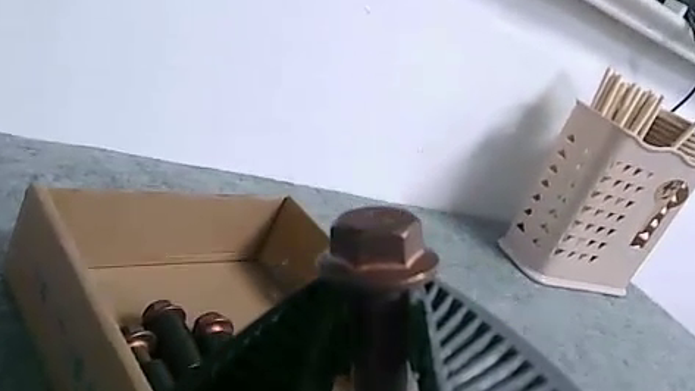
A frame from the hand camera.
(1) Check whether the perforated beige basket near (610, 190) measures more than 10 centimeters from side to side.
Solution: Yes.
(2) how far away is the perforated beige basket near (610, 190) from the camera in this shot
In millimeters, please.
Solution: 611
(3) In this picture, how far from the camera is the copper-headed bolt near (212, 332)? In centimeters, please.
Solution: 32
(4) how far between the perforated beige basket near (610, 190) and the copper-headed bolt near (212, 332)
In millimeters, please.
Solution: 414
